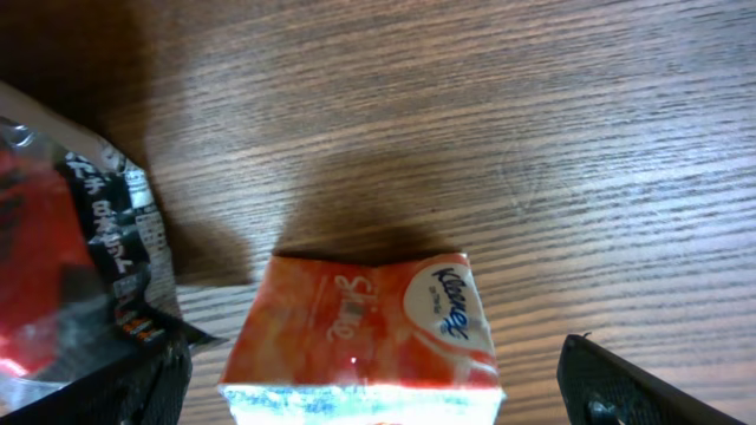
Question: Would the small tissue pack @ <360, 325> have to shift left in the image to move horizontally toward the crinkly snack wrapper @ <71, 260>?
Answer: Yes

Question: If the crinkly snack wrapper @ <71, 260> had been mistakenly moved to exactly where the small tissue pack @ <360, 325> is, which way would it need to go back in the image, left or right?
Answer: Left

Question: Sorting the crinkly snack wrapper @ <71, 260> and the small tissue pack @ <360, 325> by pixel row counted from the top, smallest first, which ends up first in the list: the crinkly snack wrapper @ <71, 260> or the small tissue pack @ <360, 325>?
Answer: The crinkly snack wrapper

